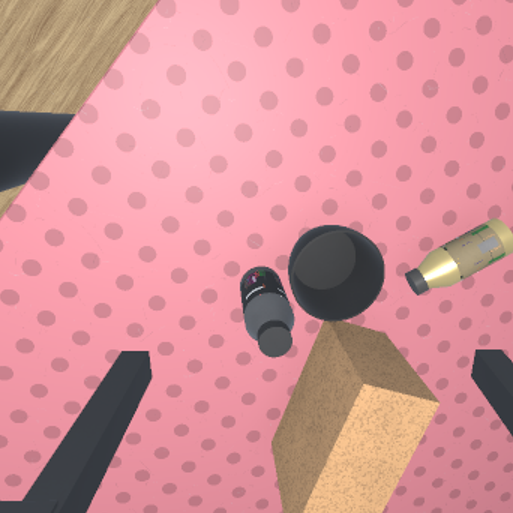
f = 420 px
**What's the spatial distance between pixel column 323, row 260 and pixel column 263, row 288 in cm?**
10.2

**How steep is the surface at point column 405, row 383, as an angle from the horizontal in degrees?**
90

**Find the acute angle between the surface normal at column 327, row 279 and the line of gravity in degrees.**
1

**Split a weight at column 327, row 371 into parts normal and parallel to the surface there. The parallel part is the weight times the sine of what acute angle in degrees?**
90

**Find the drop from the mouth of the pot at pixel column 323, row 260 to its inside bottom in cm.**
6.1

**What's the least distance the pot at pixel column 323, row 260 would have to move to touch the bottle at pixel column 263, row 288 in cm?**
0.7

